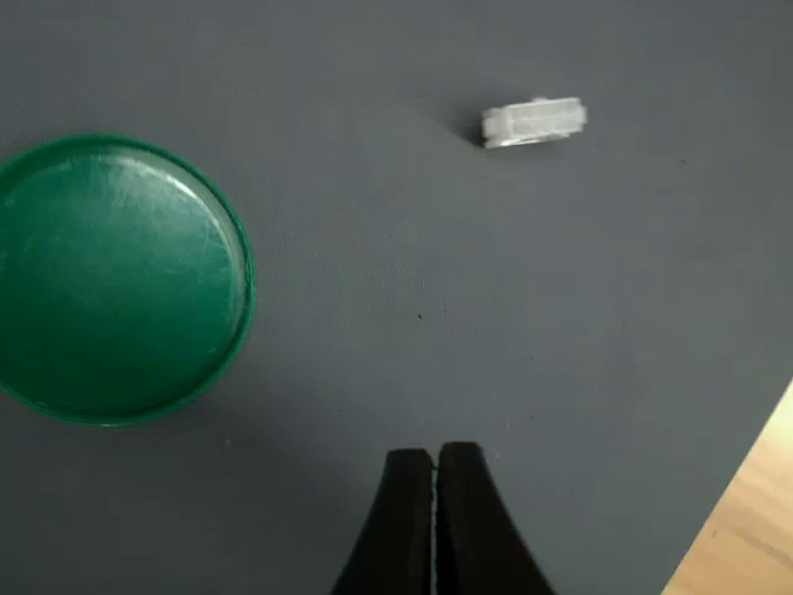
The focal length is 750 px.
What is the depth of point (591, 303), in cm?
25.7
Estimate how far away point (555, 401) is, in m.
0.259
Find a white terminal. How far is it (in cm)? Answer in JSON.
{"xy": [533, 122], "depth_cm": 22.6}
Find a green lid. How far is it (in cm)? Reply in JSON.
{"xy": [115, 279], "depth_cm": 22.5}
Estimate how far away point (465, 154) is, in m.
0.243
